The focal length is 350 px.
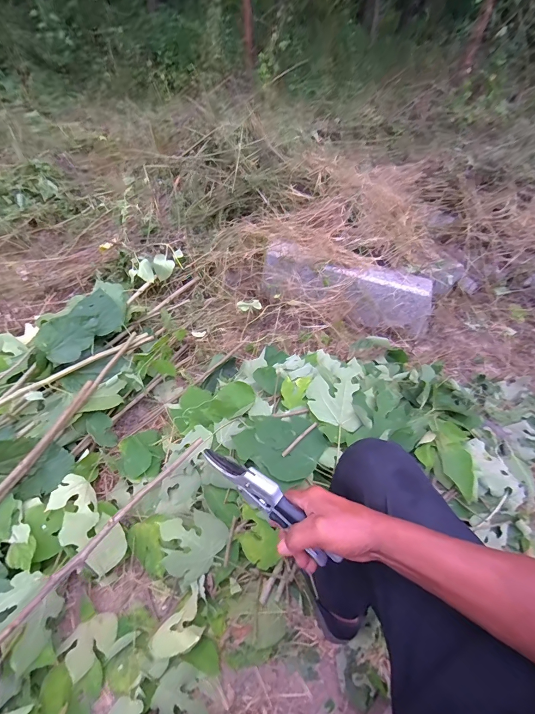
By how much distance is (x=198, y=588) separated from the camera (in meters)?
0.689

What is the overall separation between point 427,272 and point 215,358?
35.77 inches

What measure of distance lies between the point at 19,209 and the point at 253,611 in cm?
189.3

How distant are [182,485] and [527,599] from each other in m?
0.616

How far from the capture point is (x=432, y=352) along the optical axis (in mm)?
1275

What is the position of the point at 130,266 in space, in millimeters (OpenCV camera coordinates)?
(-481, -318, 1215)

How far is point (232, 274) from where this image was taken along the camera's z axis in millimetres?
1272

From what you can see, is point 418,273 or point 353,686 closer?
point 353,686

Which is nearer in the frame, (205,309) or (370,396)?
(370,396)

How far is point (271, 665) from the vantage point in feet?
2.136

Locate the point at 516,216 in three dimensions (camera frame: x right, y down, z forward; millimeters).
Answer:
(1149, -648, 1600)

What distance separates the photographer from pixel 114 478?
0.823 metres

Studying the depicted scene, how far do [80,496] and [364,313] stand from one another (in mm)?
1058

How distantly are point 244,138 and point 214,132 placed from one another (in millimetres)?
132

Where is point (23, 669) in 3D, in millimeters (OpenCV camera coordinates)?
(-383, 489, 542)

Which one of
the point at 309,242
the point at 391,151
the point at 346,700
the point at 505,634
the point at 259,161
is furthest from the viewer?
the point at 391,151

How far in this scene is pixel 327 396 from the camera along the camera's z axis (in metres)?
0.835

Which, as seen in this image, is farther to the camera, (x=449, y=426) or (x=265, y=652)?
(x=449, y=426)

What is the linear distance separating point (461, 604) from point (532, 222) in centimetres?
182.1

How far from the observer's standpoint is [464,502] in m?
0.767

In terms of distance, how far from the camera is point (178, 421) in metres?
0.829

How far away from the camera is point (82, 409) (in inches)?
33.00

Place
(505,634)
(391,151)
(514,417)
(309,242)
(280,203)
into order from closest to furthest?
(505,634)
(514,417)
(309,242)
(280,203)
(391,151)
